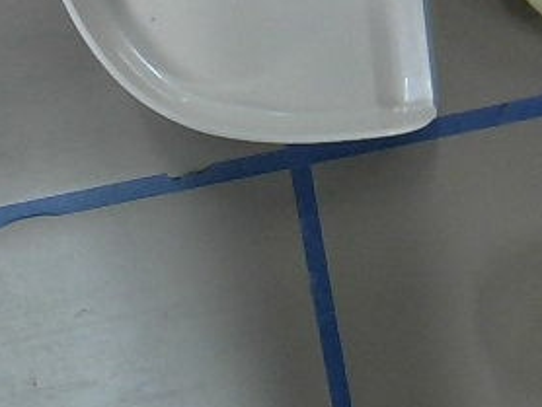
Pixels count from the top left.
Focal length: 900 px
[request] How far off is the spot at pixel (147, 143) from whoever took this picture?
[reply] 441 millimeters.
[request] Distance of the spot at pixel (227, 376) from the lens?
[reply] 447 millimeters.
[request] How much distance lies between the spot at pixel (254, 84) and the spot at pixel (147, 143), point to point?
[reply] 59 millimeters.
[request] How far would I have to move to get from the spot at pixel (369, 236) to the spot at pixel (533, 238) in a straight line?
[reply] 81 millimeters.
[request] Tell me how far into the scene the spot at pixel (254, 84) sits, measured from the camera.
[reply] 432 millimeters.
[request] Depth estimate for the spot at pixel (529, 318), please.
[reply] 463 millimeters.
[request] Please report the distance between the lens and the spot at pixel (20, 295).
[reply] 436 millimeters.
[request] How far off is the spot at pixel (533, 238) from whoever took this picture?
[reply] 463 millimeters.
